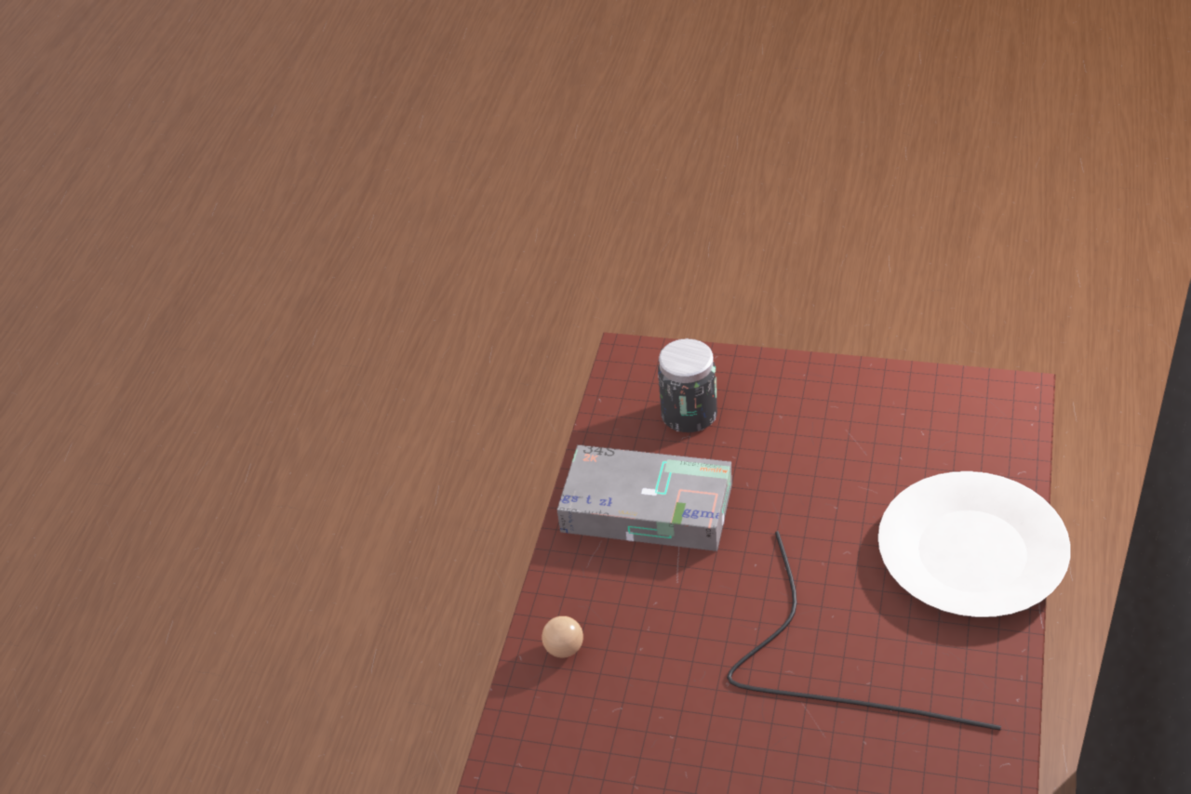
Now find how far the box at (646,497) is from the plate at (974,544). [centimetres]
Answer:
36
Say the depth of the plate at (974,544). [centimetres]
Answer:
176
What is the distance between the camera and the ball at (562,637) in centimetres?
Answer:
168
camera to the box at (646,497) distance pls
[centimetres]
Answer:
180
